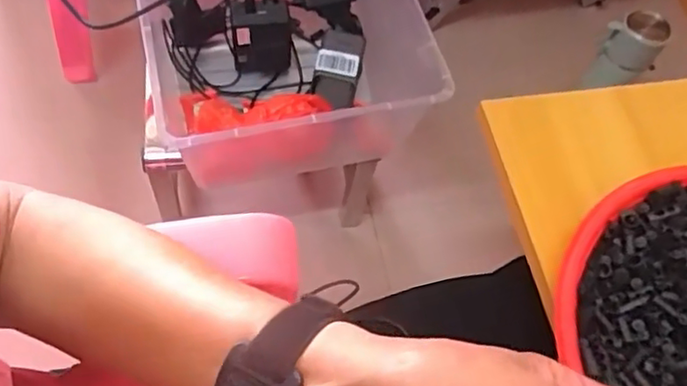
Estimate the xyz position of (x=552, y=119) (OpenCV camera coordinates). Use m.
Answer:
(0.147, -0.052, 0.461)

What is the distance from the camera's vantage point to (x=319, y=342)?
0.25m

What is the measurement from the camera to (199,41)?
81.8cm

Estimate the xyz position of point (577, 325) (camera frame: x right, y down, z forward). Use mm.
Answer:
(132, 75, 371)

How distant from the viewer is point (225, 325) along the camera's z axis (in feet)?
0.85

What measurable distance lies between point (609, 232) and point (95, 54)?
0.88m

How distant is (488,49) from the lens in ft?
3.83

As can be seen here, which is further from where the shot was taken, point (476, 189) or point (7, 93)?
point (7, 93)

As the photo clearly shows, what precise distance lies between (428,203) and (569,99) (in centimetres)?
50.9

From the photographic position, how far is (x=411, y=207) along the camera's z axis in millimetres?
974

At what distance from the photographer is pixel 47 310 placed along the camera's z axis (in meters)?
0.30

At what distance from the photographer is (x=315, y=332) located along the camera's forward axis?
251 millimetres

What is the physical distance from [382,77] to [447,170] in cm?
20.0

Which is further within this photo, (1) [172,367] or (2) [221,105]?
(2) [221,105]

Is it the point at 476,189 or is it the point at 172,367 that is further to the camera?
the point at 476,189

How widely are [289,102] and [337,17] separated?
23.4cm

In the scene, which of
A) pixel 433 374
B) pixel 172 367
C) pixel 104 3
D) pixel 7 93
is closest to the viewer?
pixel 433 374

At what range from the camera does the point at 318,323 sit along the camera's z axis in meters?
0.25

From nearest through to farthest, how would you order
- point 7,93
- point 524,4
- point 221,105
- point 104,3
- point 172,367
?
point 172,367, point 221,105, point 104,3, point 7,93, point 524,4

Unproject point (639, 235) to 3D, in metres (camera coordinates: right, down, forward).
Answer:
(0.173, 0.025, 0.388)

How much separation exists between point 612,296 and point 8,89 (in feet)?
3.73

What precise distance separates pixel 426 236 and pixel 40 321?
718 mm

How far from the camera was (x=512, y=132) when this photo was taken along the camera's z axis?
0.46 meters
